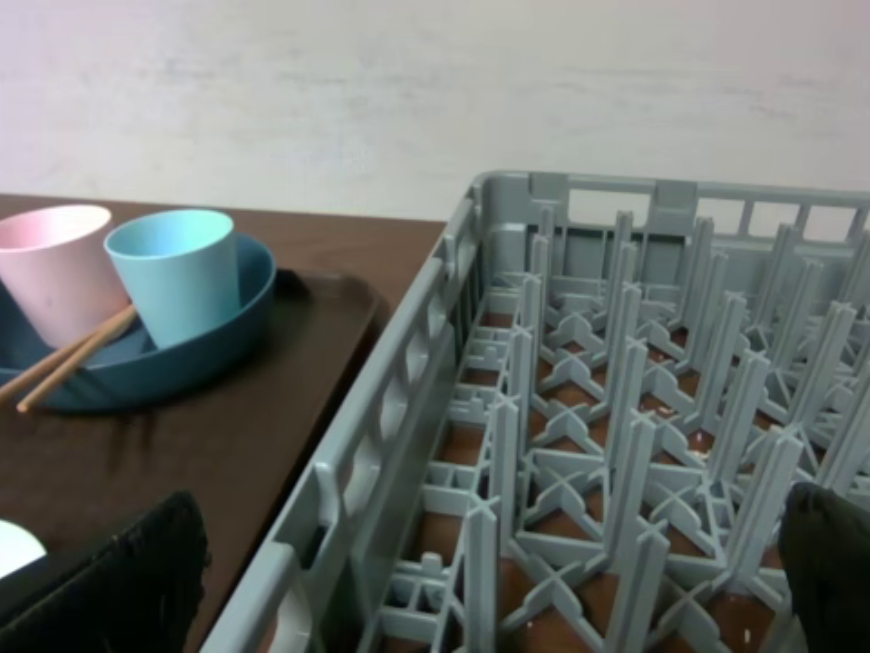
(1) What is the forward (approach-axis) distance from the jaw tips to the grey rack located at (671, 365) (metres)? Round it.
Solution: 0.27 m.
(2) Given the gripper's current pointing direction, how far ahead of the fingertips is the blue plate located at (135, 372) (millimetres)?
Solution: 220 mm.
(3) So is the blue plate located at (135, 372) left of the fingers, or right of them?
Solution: Left.
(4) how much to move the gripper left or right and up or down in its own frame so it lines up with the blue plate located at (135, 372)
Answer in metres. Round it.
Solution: 0.20 m to the left, then 0.09 m down.
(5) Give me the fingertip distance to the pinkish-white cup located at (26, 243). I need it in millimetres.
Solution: 427 mm.
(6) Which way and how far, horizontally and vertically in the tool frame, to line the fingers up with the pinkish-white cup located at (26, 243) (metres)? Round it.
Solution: 0.30 m to the left, then 0.04 m down.
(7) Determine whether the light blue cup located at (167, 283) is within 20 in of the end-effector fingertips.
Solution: Yes.
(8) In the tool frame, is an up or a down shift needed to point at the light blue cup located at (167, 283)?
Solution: Down.
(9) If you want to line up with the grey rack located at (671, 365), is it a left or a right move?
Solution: Right.
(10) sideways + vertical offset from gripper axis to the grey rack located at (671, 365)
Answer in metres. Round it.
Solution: 0.13 m to the right, then 0.12 m down.
